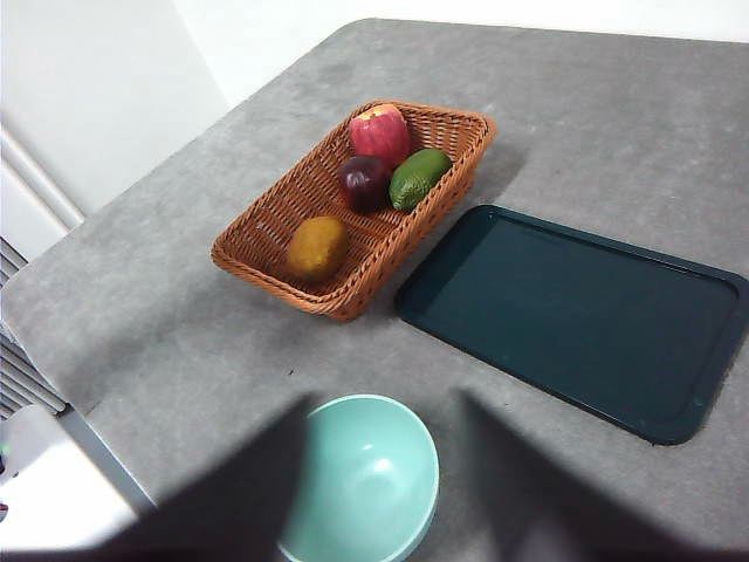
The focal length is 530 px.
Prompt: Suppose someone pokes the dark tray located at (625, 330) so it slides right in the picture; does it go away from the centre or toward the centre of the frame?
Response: away from the centre

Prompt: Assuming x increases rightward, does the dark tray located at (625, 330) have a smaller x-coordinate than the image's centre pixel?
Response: no

